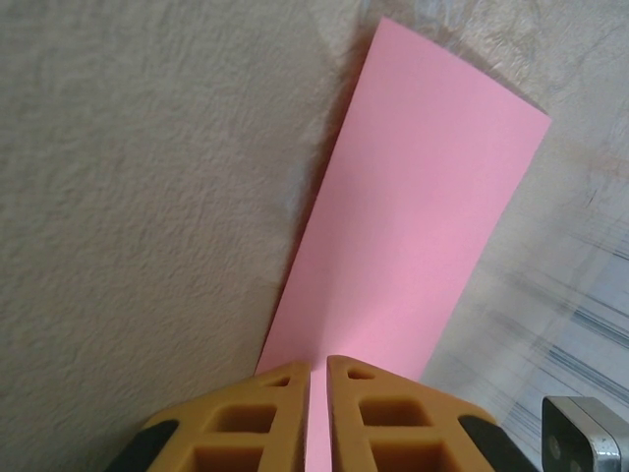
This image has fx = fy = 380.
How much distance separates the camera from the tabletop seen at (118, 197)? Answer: 1.8 in, roughly.
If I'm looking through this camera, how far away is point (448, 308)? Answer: Around 5.5 in.
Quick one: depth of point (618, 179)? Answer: Roughly 10.8 in.
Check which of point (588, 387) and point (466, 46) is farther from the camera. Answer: My answer is point (588, 387).
